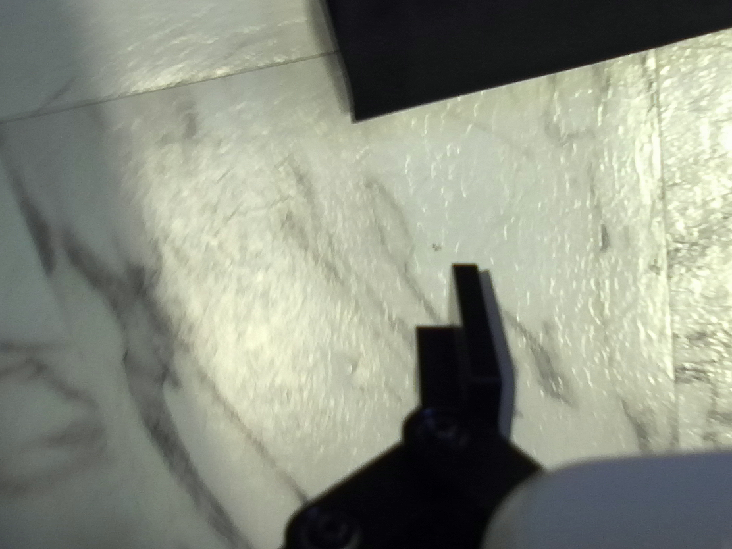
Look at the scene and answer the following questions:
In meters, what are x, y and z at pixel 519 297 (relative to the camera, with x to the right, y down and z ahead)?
(0.077, 0.012, 0.361)

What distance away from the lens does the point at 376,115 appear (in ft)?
1.090

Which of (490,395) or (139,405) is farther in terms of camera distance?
(139,405)

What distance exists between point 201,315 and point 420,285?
114 millimetres

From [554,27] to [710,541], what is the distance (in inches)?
11.13

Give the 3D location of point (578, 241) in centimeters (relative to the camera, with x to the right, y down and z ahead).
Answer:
(10.3, -1.6, 35.0)

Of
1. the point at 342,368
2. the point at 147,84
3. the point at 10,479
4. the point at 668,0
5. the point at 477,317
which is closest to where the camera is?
the point at 477,317

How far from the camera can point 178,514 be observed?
1.368 feet

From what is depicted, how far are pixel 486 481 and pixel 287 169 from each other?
268 mm

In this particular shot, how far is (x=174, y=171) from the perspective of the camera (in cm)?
35.2

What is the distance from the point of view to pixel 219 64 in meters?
0.335

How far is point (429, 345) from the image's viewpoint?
13.5 cm

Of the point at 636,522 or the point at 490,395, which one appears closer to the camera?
the point at 636,522

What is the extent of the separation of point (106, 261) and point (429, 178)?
167mm

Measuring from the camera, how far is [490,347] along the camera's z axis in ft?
0.398

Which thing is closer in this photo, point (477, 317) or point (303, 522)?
point (303, 522)

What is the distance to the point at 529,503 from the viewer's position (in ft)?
0.257

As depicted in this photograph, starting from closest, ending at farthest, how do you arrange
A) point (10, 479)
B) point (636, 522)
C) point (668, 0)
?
point (636, 522) → point (668, 0) → point (10, 479)

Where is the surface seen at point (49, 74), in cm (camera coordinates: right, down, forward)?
(-14.5, -9.2, 34.1)

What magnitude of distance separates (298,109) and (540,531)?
288mm

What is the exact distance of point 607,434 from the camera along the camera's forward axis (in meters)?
0.383

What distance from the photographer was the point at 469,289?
0.137 metres

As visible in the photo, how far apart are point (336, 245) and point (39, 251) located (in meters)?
0.150
